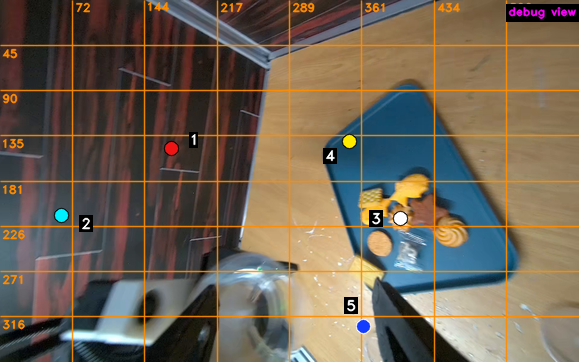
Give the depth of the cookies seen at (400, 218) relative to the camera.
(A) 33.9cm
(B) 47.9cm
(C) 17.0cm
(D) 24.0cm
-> (A)
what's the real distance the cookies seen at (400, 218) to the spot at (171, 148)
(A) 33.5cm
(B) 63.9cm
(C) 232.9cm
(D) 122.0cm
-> (B)
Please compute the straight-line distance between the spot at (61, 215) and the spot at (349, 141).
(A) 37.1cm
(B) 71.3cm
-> (B)
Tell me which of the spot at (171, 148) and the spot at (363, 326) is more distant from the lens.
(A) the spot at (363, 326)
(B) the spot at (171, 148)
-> (B)
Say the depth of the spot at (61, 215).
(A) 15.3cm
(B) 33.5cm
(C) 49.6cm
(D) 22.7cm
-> (C)
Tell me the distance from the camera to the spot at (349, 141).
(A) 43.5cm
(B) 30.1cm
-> (A)
